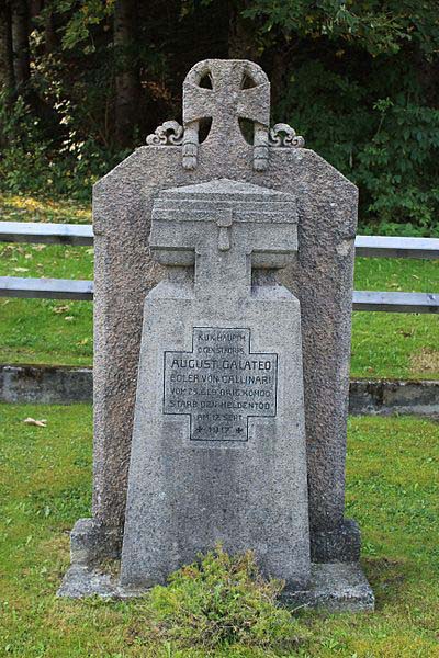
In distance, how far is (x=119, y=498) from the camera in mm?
4340

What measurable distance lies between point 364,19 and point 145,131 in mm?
5238

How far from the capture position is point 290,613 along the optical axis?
147 inches

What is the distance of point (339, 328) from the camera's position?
425 cm

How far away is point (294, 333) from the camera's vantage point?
12.6 ft

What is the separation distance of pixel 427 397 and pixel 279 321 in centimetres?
309

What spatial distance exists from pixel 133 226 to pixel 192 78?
0.67 metres

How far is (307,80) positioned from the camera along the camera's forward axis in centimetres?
1301

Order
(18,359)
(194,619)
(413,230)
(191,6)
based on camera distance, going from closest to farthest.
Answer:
(194,619) → (18,359) → (413,230) → (191,6)

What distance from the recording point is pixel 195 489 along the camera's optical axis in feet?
12.9

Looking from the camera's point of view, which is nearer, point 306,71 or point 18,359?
point 18,359

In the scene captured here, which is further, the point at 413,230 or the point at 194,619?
the point at 413,230

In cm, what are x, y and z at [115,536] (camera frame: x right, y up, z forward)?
(-44, -89, 432)

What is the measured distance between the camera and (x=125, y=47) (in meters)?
15.1

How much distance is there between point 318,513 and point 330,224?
124cm

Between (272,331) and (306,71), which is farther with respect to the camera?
(306,71)

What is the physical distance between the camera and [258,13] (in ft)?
40.0

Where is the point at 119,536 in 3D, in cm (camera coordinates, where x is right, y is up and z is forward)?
(-43, -89, 432)

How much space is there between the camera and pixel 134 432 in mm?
3898

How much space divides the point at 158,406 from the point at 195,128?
1.17m

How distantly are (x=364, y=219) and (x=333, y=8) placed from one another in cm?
262

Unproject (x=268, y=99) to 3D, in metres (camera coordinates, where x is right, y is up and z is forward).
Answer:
(0.20, 0.95, 4.21)

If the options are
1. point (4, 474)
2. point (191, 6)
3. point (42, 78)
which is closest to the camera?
point (4, 474)
